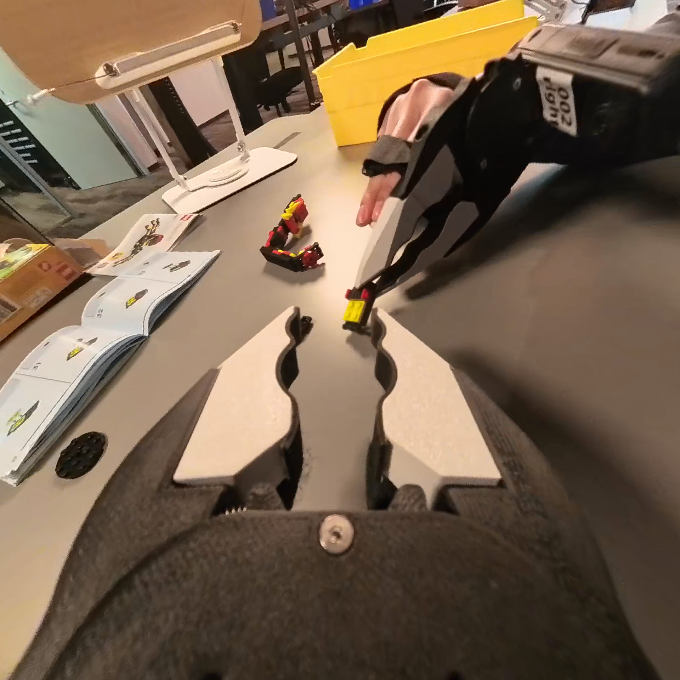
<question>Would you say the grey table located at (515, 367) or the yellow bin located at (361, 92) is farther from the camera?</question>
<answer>The yellow bin</answer>
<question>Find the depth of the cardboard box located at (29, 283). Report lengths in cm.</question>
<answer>33.3 cm</answer>
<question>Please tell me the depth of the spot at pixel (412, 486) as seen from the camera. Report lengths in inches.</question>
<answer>2.4 in</answer>
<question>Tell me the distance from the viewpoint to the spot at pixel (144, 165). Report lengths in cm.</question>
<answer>345.4 cm</answer>
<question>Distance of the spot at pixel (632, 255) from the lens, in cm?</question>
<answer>20.9 cm</answer>
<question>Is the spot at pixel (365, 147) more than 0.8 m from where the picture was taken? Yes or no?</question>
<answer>No</answer>
